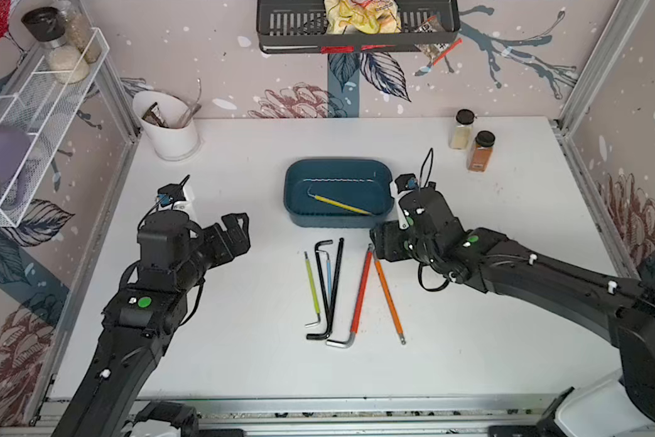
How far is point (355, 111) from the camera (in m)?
1.27
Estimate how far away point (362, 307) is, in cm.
91.1
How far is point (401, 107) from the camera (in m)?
1.25
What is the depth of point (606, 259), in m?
0.98
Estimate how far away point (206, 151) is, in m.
1.19
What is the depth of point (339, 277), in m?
0.95
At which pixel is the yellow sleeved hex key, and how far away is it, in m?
(308, 187), 1.092 m
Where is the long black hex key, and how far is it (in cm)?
(341, 242), 100.5 cm
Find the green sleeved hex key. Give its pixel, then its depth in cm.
(311, 283), 94.6 cm
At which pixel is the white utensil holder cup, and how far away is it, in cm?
(173, 135), 112.2 cm
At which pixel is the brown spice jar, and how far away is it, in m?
(479, 161), 1.101 m
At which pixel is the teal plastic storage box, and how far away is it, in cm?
(355, 193), 109.1 cm
